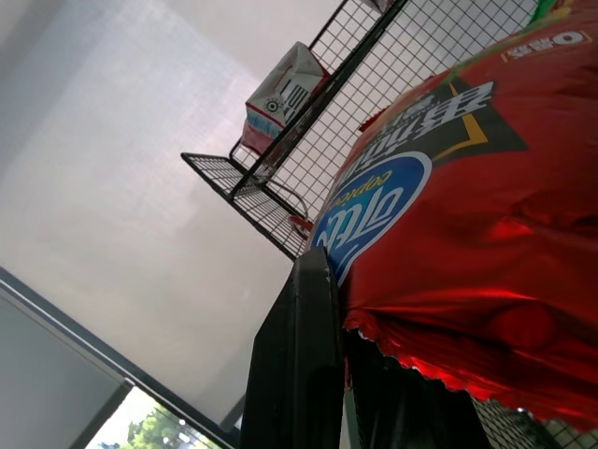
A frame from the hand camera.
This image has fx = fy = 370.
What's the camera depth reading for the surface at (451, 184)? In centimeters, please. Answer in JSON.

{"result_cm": 7.5}

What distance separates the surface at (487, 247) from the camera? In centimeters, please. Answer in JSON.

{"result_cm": 6.2}

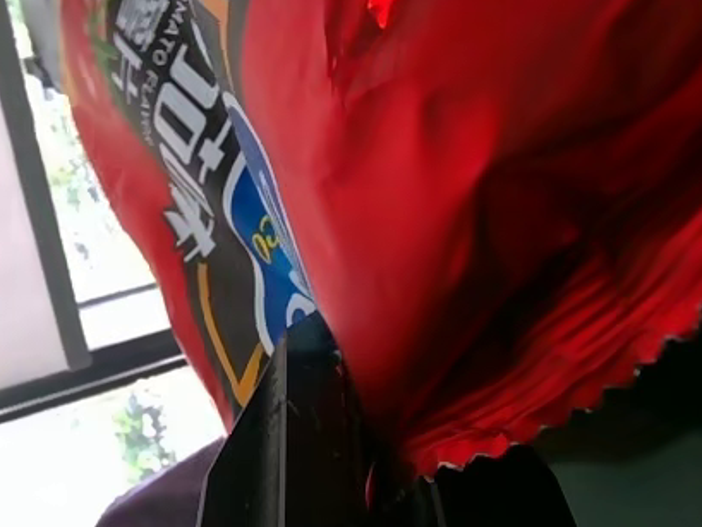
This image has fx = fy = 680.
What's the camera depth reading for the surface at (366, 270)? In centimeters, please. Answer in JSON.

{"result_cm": 7.0}

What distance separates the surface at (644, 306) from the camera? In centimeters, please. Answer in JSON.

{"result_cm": 6.1}

